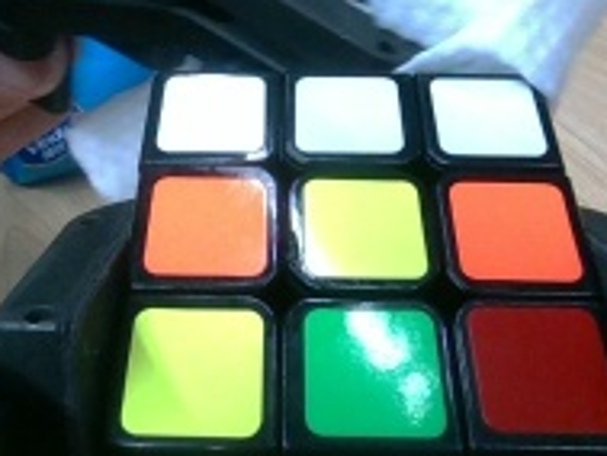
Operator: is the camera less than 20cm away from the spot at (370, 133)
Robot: yes
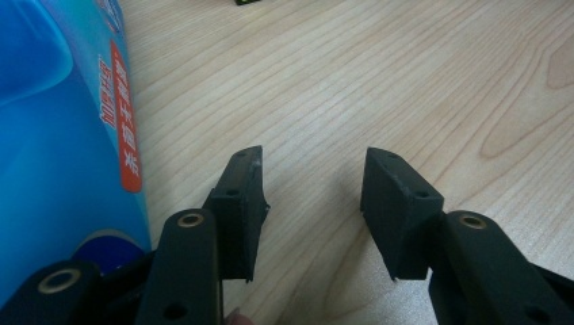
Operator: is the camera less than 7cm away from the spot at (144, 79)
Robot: no
